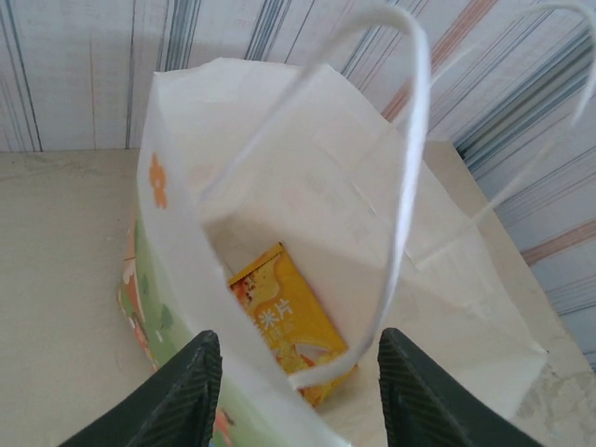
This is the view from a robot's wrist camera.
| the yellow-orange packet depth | 33.1 centimetres |
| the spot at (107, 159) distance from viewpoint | 42.3 centimetres |
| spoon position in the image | Not found |
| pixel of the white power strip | Not in frame |
